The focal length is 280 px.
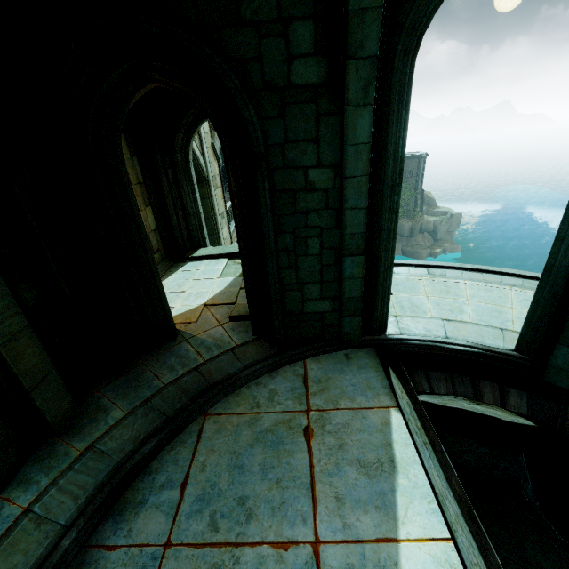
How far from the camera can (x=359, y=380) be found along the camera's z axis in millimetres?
4867

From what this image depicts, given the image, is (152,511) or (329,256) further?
(329,256)

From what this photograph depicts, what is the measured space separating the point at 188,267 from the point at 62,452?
21.5 ft

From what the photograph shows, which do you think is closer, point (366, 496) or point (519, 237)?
point (366, 496)

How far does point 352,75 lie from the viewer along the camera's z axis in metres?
3.53

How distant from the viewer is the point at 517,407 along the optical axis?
470 cm

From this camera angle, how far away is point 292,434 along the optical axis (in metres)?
4.09

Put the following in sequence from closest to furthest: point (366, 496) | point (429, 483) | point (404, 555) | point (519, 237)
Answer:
1. point (404, 555)
2. point (366, 496)
3. point (429, 483)
4. point (519, 237)

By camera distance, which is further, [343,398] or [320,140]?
[343,398]

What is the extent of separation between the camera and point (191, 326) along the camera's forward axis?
6.63 meters

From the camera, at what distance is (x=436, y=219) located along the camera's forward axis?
48188 millimetres

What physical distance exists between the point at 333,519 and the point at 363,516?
1.08 ft

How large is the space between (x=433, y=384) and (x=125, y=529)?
5074 millimetres

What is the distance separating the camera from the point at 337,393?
4.67 m

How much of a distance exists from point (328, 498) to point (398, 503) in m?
0.79

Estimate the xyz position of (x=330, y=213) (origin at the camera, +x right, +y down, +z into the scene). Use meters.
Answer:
(0.72, -1.11, 4.48)

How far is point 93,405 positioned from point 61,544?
6.74 ft

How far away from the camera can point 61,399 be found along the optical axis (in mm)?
4402

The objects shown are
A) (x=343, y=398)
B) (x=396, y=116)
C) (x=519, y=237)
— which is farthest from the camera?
(x=519, y=237)

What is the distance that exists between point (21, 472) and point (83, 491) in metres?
1.07

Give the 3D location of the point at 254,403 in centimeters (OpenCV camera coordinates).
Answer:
(-48, 193, 463)

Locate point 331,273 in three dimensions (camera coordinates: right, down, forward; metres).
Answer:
(0.81, -0.19, 4.95)

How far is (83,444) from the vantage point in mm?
4141
